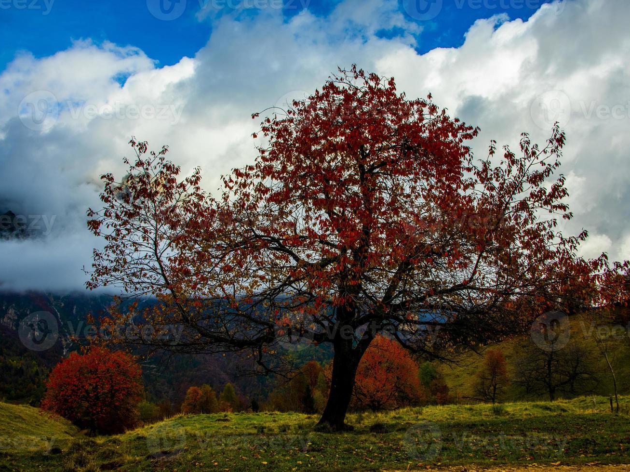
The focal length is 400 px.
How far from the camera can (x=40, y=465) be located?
10.3 metres

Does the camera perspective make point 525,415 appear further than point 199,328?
Yes

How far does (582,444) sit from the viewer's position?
10504mm

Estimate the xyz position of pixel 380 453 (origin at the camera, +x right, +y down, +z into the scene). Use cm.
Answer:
(160, 534, 979)

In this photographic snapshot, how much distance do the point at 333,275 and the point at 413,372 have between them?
4436 cm

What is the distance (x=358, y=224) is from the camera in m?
10.7

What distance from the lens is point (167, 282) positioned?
11.6 meters

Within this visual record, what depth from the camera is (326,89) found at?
13.0m

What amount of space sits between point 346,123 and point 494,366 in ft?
183

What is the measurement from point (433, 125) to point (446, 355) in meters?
8.33

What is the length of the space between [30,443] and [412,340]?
13.4 meters

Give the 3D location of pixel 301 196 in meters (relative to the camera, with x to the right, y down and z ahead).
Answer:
(-0.40, -1.20, 12.10)

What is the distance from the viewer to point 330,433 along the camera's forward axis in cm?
1331

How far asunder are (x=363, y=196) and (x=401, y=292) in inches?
113

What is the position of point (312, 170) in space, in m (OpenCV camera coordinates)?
(-0.08, -1.97, 11.97)

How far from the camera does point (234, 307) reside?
11421 mm

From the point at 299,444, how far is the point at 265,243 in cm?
570

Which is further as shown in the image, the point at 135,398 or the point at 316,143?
the point at 135,398

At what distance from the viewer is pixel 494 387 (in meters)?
53.9

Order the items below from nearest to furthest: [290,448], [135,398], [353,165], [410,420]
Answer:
[290,448] → [353,165] → [410,420] → [135,398]

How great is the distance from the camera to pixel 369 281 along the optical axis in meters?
10.4

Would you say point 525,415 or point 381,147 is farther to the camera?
point 525,415

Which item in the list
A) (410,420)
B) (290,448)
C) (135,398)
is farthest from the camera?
(135,398)
